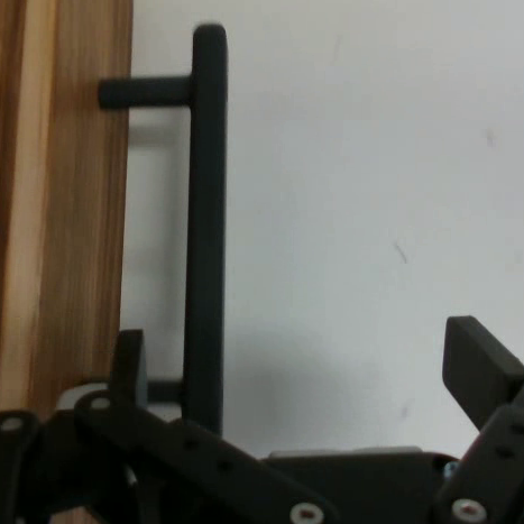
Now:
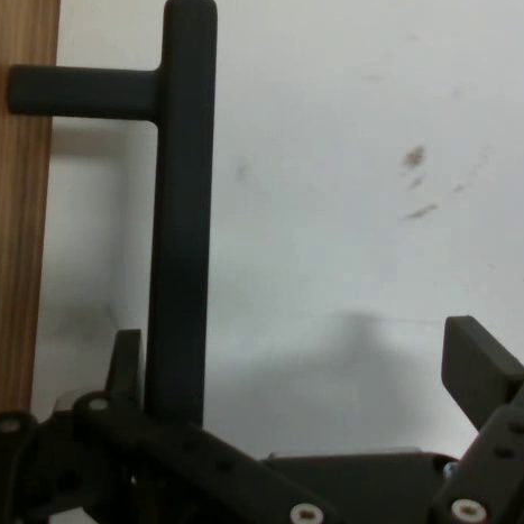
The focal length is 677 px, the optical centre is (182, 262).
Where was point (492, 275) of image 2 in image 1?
out of view
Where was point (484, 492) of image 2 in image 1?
on the gripper
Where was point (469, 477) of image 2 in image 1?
on the gripper
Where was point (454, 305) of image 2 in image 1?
out of view
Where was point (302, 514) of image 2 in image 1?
on the gripper
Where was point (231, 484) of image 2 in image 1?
on the gripper
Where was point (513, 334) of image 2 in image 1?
out of view
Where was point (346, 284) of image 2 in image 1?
out of view
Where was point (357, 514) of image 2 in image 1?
on the gripper
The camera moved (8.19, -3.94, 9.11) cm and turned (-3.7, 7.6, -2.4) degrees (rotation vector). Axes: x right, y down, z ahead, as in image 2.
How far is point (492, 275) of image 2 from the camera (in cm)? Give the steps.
Match in image 1: out of view, so can't triangulate
Depth ≈ 23.4 cm
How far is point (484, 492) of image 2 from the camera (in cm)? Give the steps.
Match in image 1: it moves with the camera, so can't triangulate
Depth ≈ 9.6 cm
